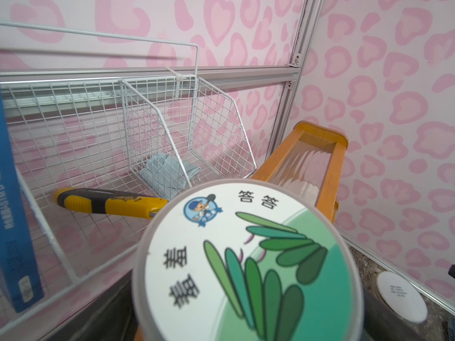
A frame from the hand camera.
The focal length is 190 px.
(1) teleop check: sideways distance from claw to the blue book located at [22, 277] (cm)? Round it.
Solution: 15 left
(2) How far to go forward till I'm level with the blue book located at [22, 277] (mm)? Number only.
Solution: 26
